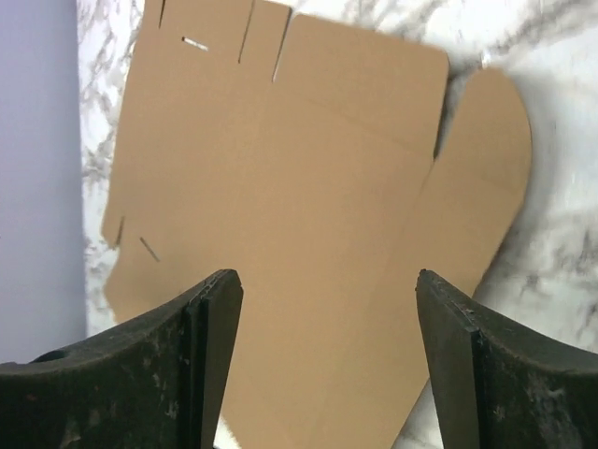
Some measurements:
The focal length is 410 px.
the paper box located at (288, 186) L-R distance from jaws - left: 0.039 m
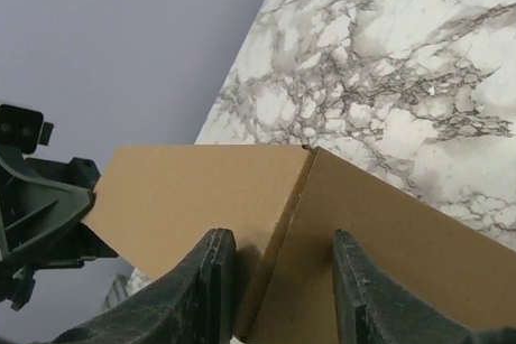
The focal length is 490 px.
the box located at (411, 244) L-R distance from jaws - right: 0.041 m
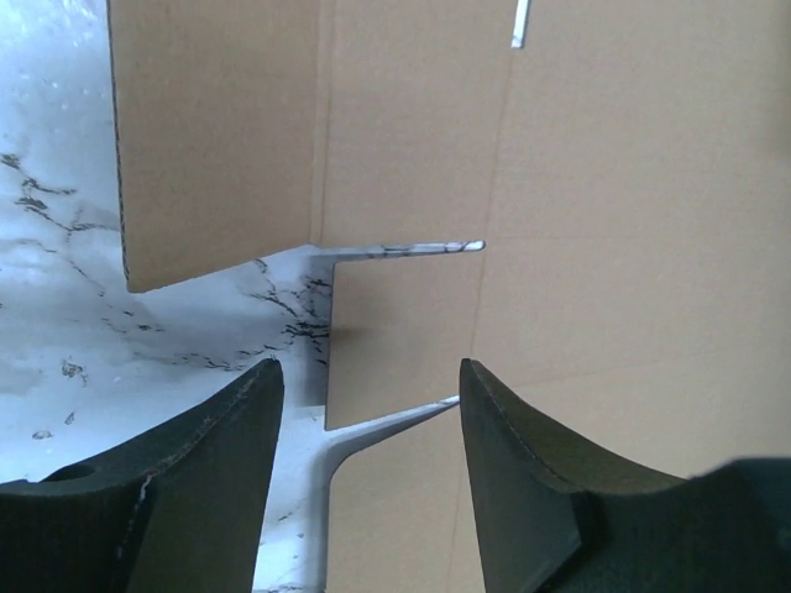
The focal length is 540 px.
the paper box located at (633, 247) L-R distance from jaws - right: 0.103 m
